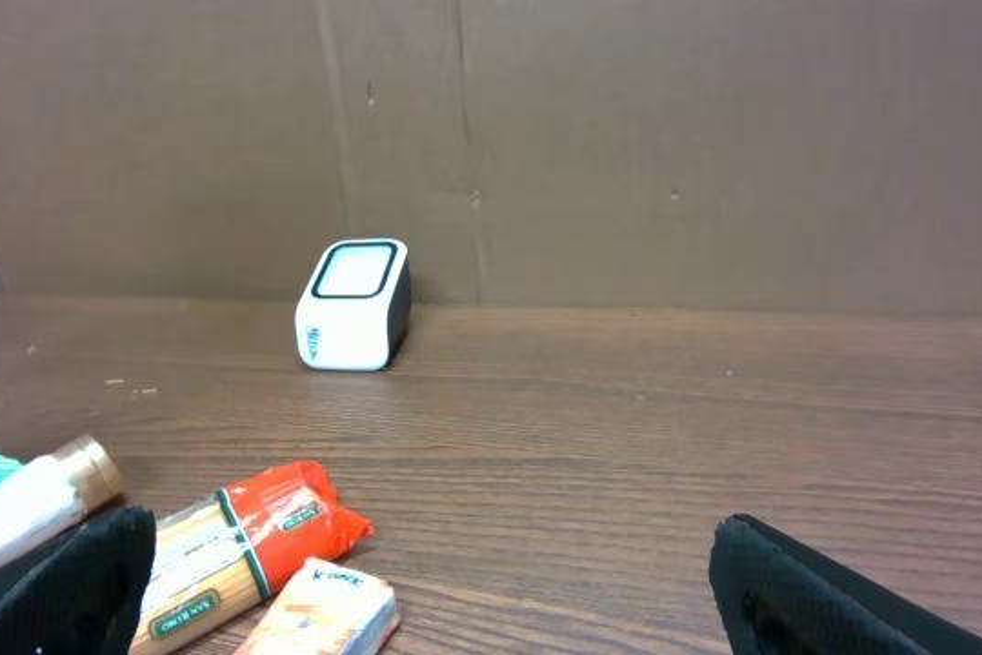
Input: Sorting detections by x ascending, would the spaghetti bag @ (239, 543) come before or after an object sitting exactly at the image centre?
Output: before
Input: Does the left half of the photo contain less or more of the spaghetti bag @ (239, 543) than the right half?
Output: more
Input: If the gripper must move toward the orange-and-white tissue pack, should it shift left or right in this view?
Output: left
